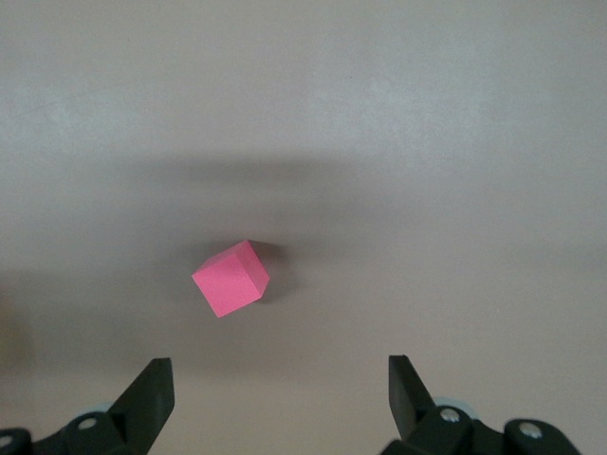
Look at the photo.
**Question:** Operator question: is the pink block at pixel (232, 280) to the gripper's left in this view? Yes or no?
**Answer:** Yes.

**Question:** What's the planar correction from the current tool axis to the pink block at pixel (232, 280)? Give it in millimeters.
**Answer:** 69 millimeters left, 27 millimeters down.

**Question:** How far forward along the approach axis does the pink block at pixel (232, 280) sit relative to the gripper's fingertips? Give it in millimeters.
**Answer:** About 251 millimeters.

